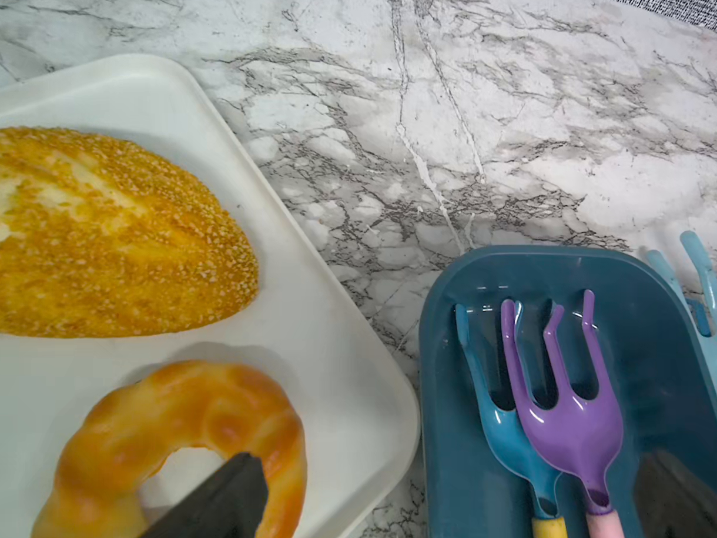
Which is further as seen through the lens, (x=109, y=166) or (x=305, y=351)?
(x=305, y=351)

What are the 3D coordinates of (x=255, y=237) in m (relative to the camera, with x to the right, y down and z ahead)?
(-0.060, -0.018, 0.262)

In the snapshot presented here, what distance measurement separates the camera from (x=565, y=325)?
0.796ft

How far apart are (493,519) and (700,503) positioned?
0.175 meters

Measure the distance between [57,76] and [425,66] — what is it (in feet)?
0.813

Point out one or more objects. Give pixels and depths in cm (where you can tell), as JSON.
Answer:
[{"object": "white tray", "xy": [295, 254], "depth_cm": 25.9}, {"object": "bread ring", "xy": [185, 418]}]

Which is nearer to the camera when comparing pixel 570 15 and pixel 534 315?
pixel 534 315

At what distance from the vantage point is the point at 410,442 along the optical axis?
221mm

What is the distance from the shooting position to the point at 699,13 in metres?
0.405

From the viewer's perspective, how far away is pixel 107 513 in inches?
7.57

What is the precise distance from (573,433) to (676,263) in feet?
0.608

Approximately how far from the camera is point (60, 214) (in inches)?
7.87

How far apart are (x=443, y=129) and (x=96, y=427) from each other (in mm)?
268

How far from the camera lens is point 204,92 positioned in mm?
283

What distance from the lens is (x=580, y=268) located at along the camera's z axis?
0.210m

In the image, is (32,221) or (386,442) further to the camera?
(386,442)

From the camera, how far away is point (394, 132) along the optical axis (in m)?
0.303

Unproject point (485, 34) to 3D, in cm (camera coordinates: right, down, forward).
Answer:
(12.1, -21.1, 35.2)
